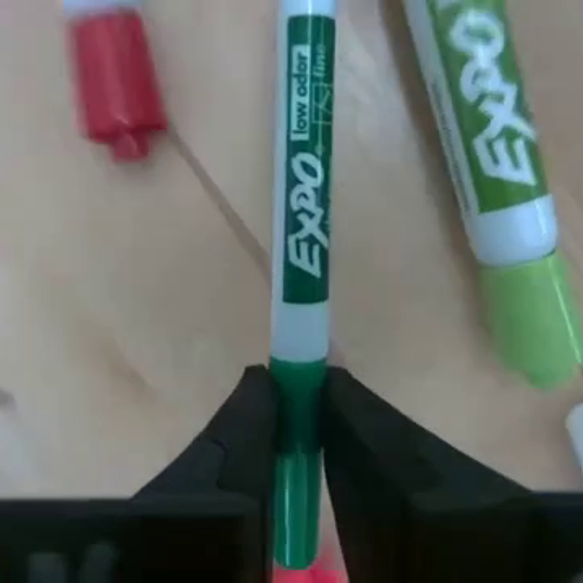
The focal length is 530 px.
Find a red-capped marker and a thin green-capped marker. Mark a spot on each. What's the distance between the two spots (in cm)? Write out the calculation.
Red-capped marker: pixel (117, 73), depth ~ 10.2 cm
Thin green-capped marker: pixel (305, 243), depth ~ 9.7 cm
Difference in the image plane ~ 4.9 cm
Depth difference = 10.2 - 9.7 = 0.5 cm
Straight-line distance = sqrt(difference in the image plane**2 + depth difference**2) = sqrt(4.9**2 + 0.5**2) = 4.9 cm
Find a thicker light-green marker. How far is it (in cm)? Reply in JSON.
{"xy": [502, 180], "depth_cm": 9.9}
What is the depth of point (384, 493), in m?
0.064
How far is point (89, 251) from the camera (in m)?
0.123
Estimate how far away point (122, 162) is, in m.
0.119
